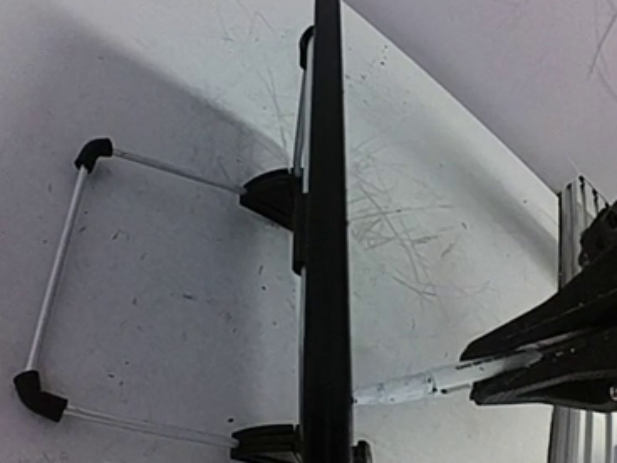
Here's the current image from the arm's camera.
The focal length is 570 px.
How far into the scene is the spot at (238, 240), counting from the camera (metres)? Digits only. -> 0.340
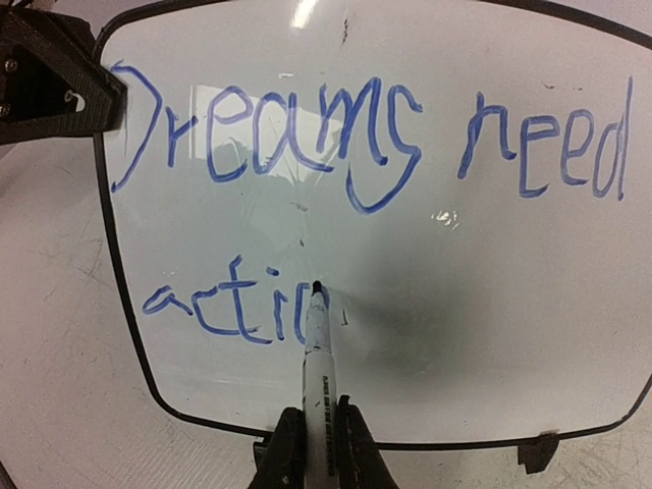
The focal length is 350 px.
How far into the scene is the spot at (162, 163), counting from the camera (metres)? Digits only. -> 0.125
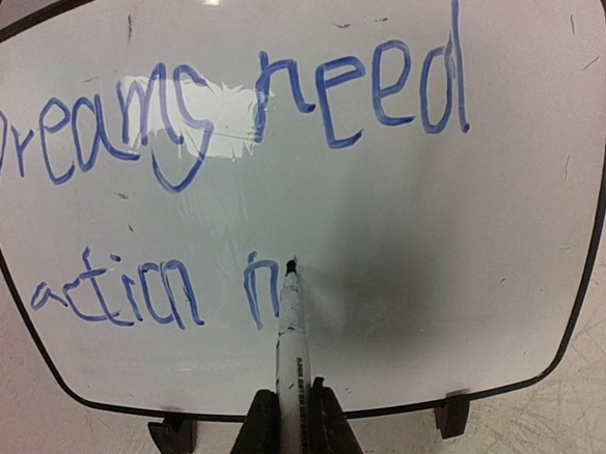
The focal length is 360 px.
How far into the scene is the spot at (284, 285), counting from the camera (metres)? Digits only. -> 0.127
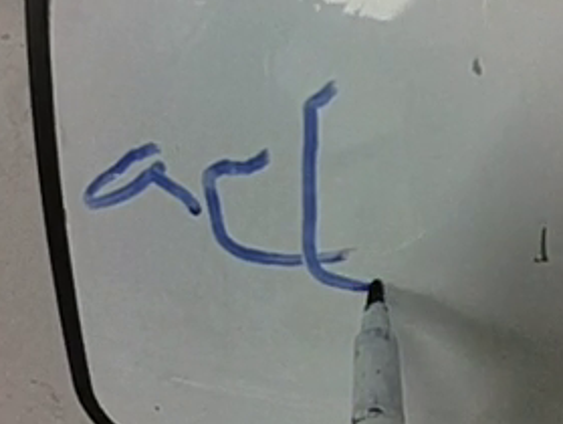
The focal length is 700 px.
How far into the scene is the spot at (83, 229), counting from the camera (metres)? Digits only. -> 0.153
